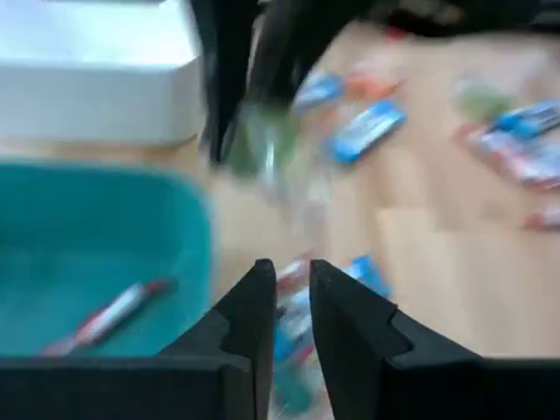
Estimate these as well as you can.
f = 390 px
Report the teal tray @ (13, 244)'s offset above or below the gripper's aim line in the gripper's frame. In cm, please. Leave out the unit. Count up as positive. -5.3
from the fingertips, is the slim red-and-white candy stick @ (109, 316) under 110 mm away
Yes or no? no
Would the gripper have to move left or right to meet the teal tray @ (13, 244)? left
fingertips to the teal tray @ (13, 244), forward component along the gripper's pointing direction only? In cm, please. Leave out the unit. 13.1
